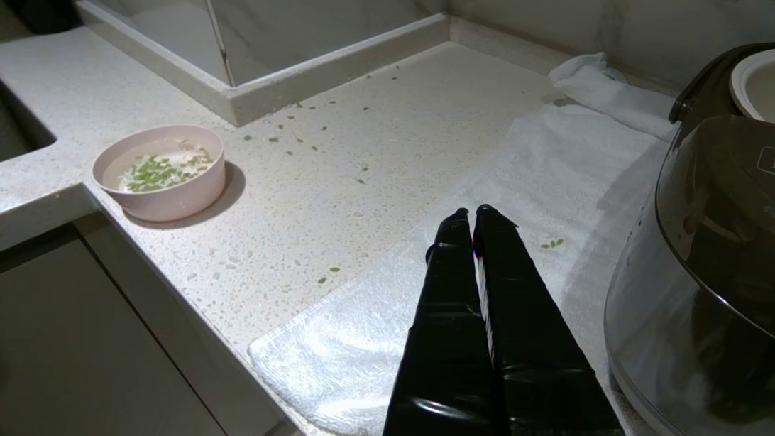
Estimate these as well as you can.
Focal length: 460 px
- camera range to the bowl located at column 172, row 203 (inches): 17.2
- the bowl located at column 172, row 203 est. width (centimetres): 12.0
